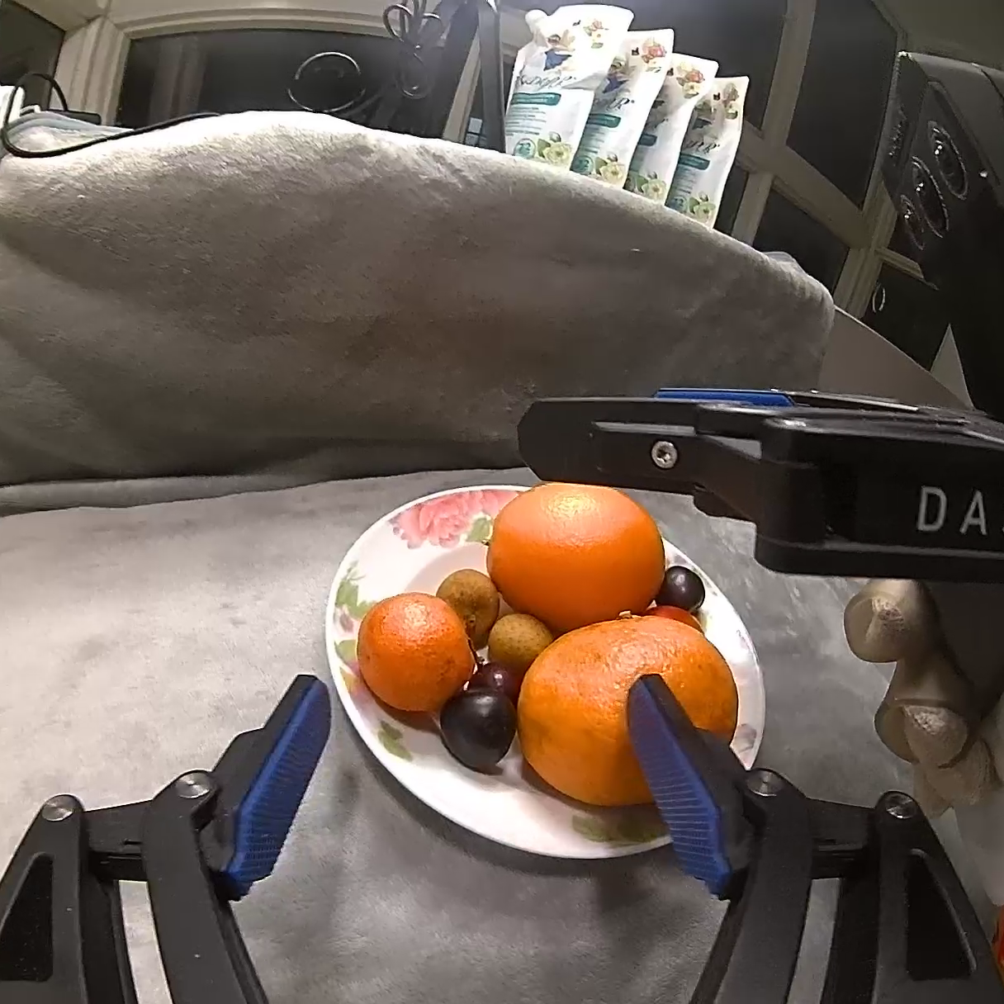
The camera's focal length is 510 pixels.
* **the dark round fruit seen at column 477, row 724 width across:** 0.024 m.
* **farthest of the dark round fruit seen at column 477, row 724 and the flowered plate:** The flowered plate.
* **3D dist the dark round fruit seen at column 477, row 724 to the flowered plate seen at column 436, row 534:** 0.104 m.
